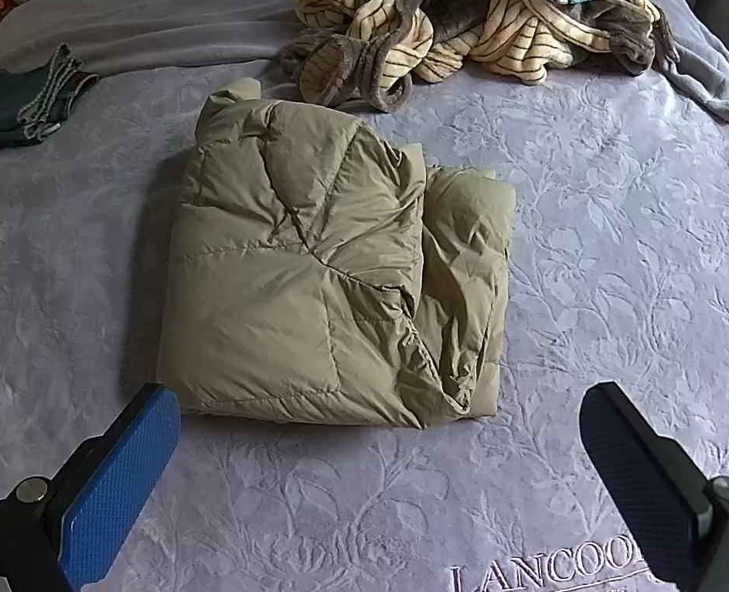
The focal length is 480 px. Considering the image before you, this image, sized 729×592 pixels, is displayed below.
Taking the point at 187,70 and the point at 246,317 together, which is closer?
the point at 246,317

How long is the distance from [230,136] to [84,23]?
70.7 cm

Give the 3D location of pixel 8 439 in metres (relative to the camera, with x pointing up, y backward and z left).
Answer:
(-0.165, -0.397, 0.386)

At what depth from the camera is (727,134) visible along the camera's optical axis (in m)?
0.515

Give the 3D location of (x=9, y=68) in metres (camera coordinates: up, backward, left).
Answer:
(0.464, -0.729, 0.776)

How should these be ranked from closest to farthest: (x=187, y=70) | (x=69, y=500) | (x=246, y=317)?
(x=69, y=500), (x=246, y=317), (x=187, y=70)

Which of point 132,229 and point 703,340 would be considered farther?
point 132,229

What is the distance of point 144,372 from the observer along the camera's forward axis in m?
0.440

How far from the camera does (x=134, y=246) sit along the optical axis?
0.511 metres

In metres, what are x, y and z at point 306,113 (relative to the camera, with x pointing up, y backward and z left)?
(0.160, -0.399, 0.052)

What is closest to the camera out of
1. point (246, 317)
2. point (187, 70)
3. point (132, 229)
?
point (246, 317)

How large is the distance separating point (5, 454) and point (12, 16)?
1.240m

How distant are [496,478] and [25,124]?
0.828 m

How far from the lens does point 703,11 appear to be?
1.023 metres

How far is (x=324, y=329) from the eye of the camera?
13.45 inches

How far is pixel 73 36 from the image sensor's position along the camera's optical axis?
2.418 ft

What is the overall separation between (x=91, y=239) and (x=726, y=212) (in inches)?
30.92

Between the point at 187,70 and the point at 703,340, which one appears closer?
the point at 703,340

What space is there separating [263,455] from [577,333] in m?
0.305

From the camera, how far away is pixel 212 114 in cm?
47.0

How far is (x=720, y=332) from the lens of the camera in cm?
39.5

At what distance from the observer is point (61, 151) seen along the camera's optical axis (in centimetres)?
61.1

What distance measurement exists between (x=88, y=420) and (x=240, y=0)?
0.774 meters
